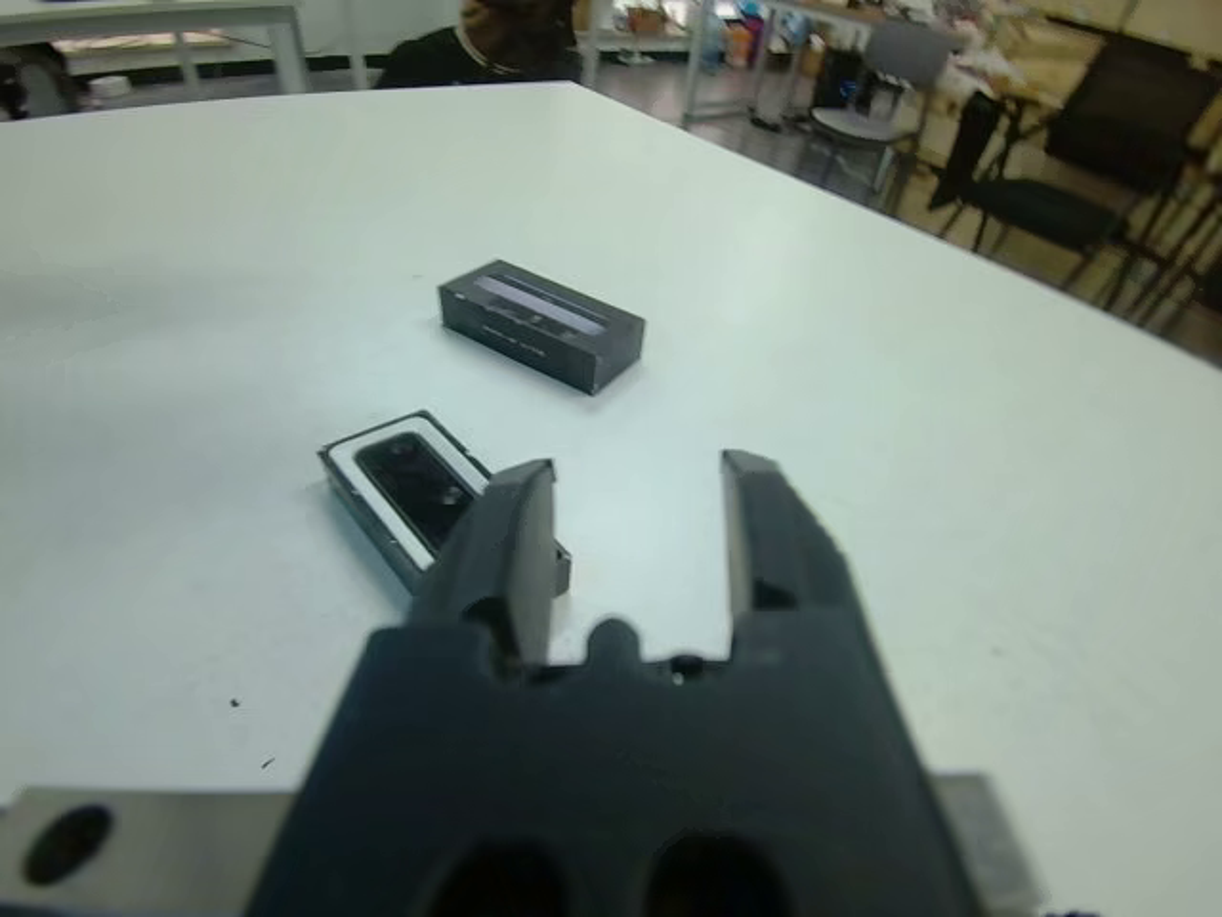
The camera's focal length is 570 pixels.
Figure out the length of the box at (531, 319). 12 cm
So how far away from us is the box at (531, 319) in this picture? 31 cm
